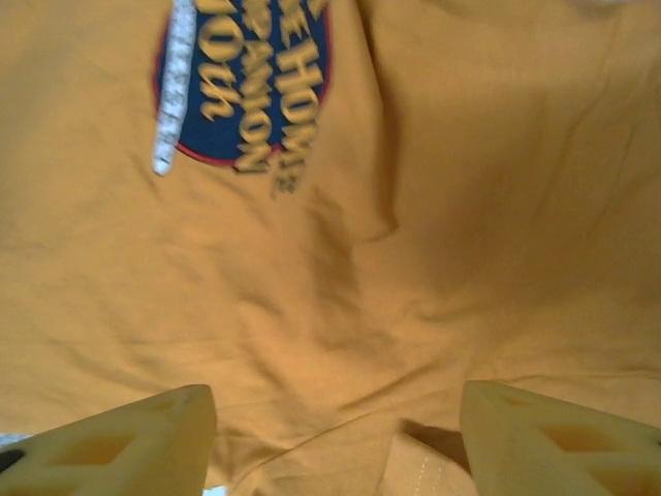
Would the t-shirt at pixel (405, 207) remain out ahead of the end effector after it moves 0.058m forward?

yes

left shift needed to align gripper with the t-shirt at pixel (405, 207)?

no

